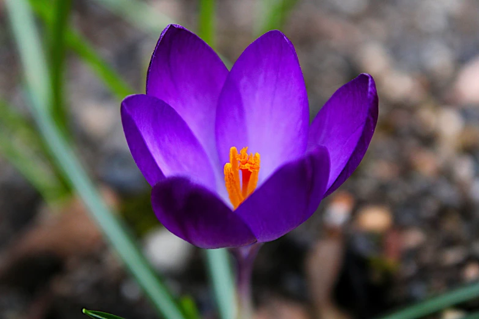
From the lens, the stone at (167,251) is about 23.6 centimeters away.
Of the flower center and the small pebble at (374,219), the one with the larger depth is the small pebble.
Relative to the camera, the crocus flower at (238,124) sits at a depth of 17.0 centimeters.
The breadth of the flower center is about 0.7 centimeters.
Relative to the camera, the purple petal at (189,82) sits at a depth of 16.3 centimeters.
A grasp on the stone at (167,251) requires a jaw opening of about 1.2 centimeters.
